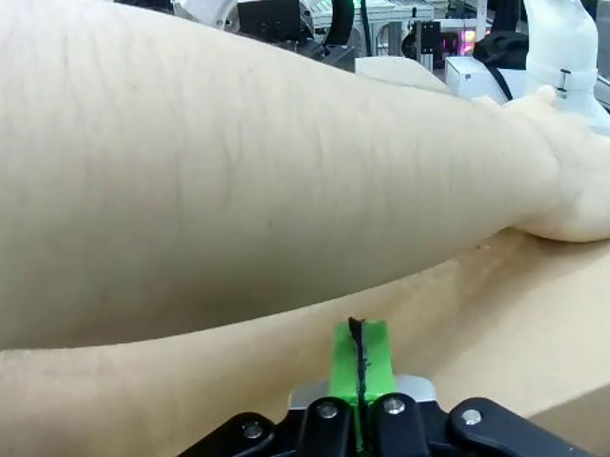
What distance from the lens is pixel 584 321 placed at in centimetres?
17.1

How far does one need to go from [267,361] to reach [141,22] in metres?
0.121

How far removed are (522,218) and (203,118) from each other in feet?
0.431

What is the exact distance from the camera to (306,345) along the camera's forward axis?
0.176 m

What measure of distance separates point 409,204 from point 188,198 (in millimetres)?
63

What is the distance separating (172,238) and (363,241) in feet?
0.169

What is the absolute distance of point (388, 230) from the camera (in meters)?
0.132

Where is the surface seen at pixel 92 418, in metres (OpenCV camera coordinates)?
(-0.075, 0.067, 0.153)

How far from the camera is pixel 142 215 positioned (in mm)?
96

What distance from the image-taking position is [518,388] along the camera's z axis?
152 millimetres

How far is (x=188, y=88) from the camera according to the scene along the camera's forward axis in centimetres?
10.1

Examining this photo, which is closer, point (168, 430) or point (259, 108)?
point (259, 108)

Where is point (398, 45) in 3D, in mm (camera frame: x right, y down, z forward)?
(460, -909, 2285)

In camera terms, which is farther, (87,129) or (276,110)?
(276,110)

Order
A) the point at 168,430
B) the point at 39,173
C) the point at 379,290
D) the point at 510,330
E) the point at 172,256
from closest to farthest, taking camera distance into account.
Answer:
1. the point at 39,173
2. the point at 172,256
3. the point at 168,430
4. the point at 510,330
5. the point at 379,290

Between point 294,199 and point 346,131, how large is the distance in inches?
0.92

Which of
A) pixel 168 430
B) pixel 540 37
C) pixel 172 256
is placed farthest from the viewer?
pixel 540 37

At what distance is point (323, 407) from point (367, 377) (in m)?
0.019

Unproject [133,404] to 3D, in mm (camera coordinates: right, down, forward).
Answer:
(-61, 62, 158)

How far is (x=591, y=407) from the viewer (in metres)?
0.154

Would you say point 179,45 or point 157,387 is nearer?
point 179,45

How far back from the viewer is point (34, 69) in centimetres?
8.3

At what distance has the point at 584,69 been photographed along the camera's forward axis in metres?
0.599
